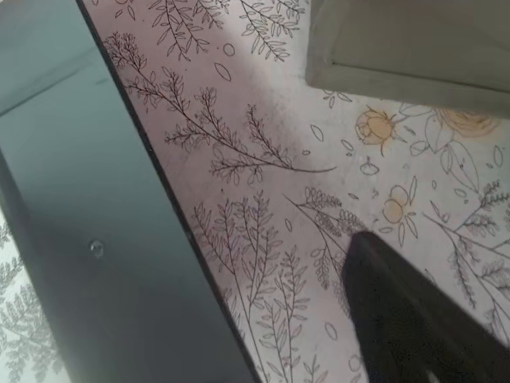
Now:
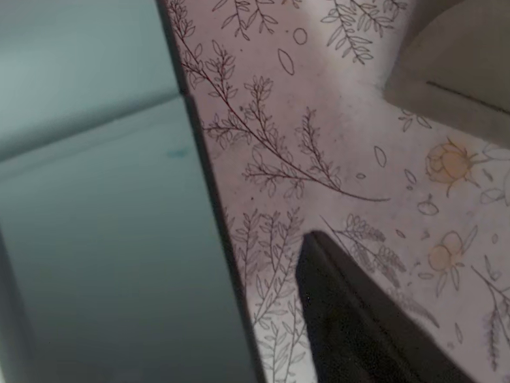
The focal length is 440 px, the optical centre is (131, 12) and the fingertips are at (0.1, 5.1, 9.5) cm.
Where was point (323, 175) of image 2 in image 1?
[275, 158]
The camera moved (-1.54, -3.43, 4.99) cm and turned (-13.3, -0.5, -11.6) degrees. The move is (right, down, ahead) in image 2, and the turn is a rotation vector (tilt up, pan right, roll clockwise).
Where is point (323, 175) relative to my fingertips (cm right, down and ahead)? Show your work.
In image 1: (275, 158)
Lens distortion: small
Corrected for the turn = (275, 158) rotated by (13.3, 0.5, 11.6) degrees = (251, 76)
Shift in y = 76 - 175 = -99 px
Pixels from centre = 76 - 12 = 64 px
Depth = (focal length * move down - pixels from centre * move ahead) / shift = (440 * (-3.43) - 64 * 4.99) / (-99) = (-1509.2 - 319.36) / (-99) = -1828.56 / (-99) = 18.5 cm
Right of the camera ≈ 8.1 cm
Down from the camera ≈ 6.4 cm
Offset = (right, down, depth) - fingertips = (8.1, 6.4, 18.5) - (0.1, 5.1, 9.5) = (8.0, 1.3, 9.0) cm
Would the fingertips close on that exact spot? no
